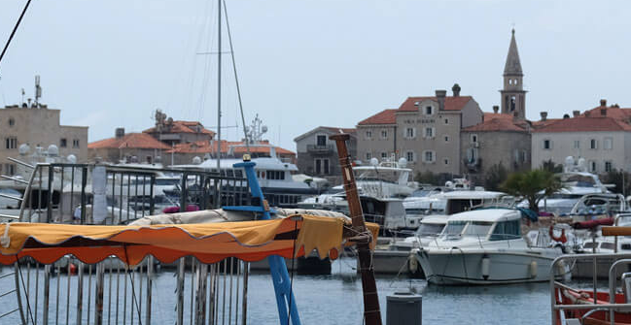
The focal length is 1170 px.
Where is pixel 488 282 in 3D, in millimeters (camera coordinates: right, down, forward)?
(7128, 4962, 47799)

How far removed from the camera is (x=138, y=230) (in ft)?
35.8

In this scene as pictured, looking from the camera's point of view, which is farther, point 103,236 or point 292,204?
point 292,204

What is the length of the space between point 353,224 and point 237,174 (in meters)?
8.50

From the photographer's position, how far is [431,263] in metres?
48.5

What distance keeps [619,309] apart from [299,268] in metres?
41.4

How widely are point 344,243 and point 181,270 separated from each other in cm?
516

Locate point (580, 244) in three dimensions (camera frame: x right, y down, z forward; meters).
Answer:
(12.15, 3.78, 53.06)

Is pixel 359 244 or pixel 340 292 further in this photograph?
pixel 340 292

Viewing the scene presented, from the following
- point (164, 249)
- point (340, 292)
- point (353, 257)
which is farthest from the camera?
point (353, 257)

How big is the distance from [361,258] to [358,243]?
1.48ft

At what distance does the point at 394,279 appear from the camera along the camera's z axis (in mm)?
51302

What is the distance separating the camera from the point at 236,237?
10.5m

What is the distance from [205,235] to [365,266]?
7.34ft

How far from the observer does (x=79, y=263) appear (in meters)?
11.9

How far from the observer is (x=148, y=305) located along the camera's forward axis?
14.3m

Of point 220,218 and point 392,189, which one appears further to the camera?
point 392,189

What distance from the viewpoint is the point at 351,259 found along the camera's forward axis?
62.0m

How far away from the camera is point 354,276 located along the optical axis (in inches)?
2127

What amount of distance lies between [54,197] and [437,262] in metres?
26.0

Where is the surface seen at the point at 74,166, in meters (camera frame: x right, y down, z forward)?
(-3.07, 0.05, 15.07)

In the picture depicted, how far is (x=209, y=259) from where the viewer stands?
11.4 metres

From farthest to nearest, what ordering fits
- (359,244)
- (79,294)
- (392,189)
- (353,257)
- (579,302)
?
(392,189), (353,257), (579,302), (79,294), (359,244)
